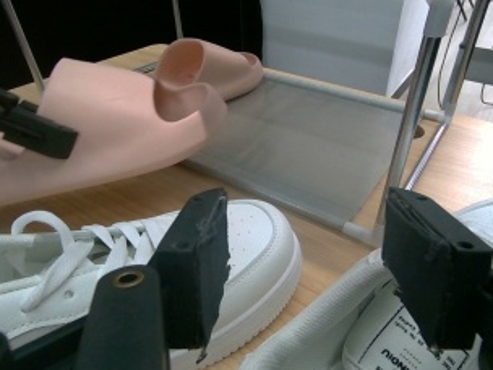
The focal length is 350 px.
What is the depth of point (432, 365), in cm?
15.7
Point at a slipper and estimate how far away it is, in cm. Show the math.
Location: (145, 120)
Edges: (58, 62), (85, 185)
Size in pixels = √((85 - 58)² + (185 - 62)²) = 126 px
Actual size ≈ 9.6 cm
Depth = focal length · actual size / size in pixels = 350 · 9.6 / 126 = 26.7 cm
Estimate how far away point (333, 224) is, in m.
0.303
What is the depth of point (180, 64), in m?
0.483
